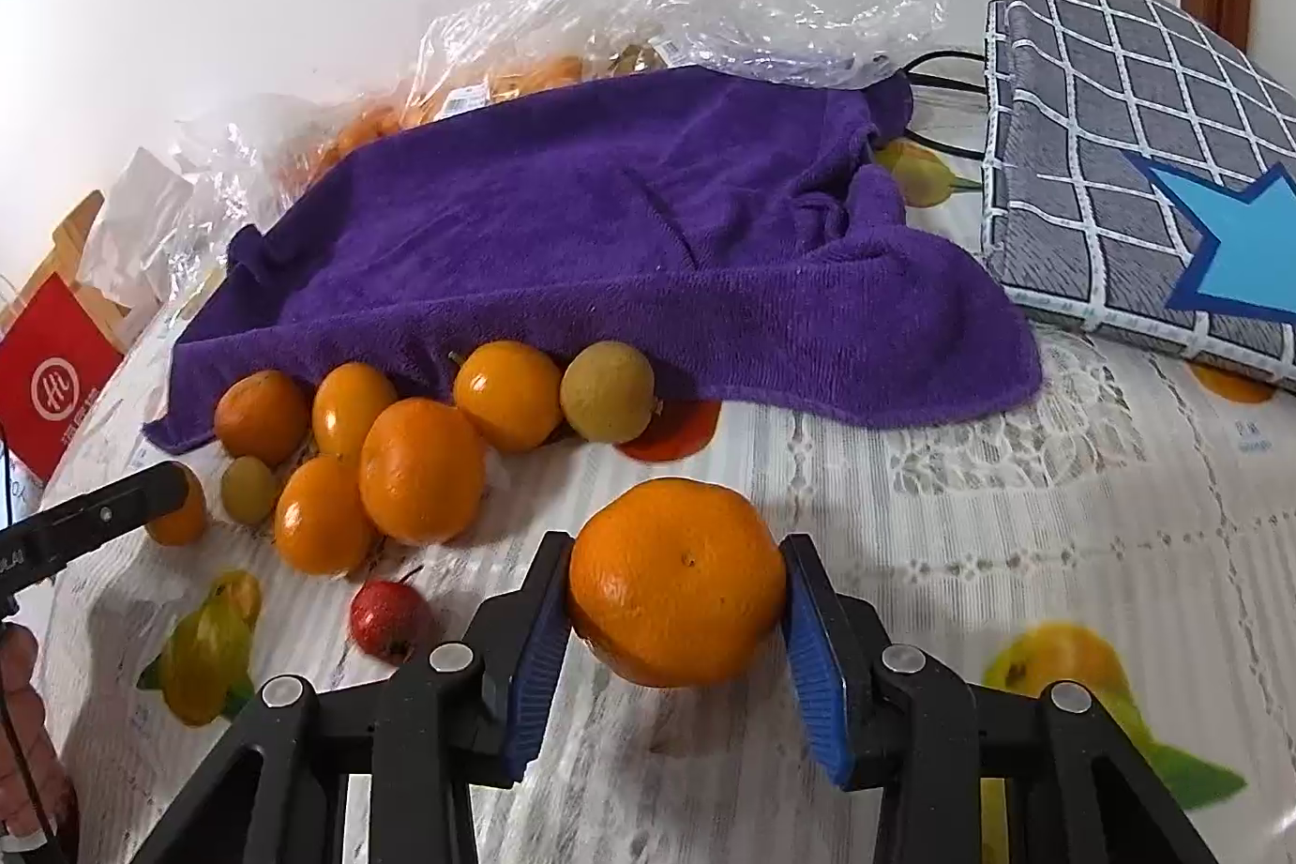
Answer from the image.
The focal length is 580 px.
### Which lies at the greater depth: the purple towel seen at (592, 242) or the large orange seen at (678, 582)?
The purple towel

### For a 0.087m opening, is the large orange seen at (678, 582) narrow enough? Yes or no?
Yes

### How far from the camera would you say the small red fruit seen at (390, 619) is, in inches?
4.8in

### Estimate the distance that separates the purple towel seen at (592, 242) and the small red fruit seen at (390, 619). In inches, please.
6.6in

